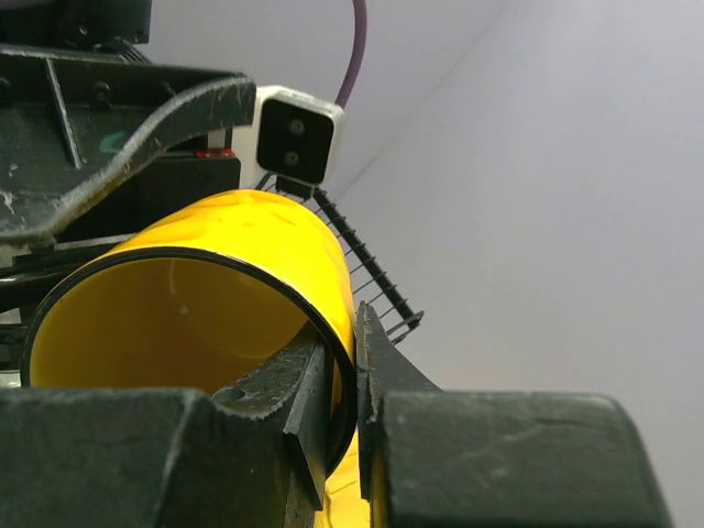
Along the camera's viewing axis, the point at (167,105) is 0.163 metres out.
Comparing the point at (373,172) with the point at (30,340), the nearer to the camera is the point at (30,340).
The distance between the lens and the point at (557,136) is 0.692 metres.
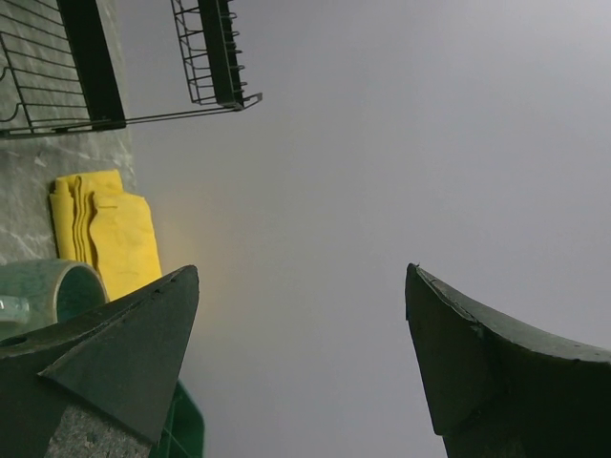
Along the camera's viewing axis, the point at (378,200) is 0.759 metres out.
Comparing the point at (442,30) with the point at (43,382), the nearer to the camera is the point at (43,382).
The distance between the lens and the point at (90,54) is 0.521 metres.
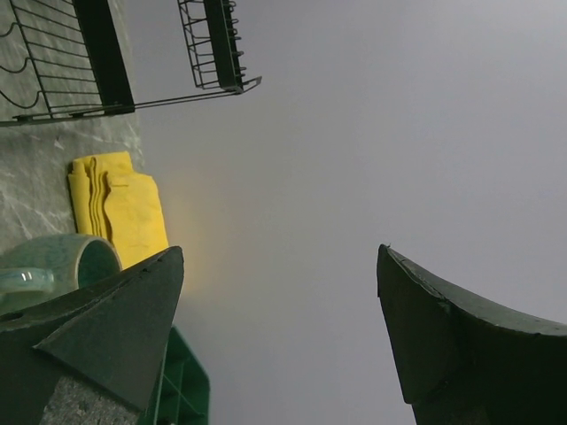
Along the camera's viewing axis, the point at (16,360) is 0.060 metres out.
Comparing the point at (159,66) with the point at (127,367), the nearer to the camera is the point at (127,367).
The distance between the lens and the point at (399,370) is 0.114 metres.
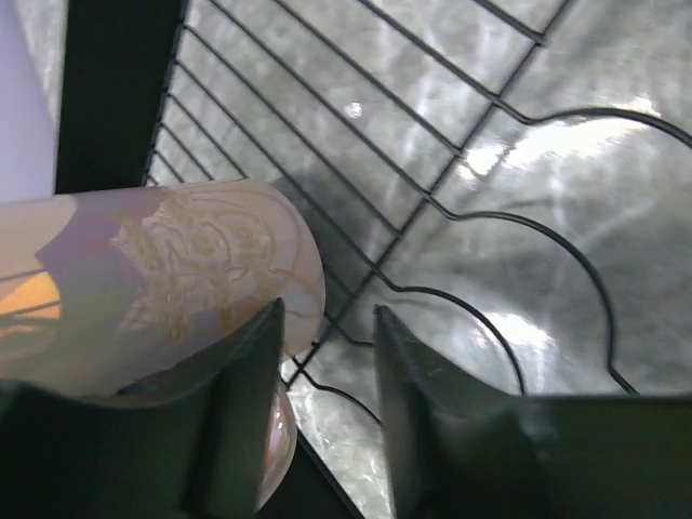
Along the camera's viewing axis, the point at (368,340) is 0.205 metres out.
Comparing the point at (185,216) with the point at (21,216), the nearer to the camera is the point at (21,216).
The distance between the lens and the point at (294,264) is 0.161 metres.
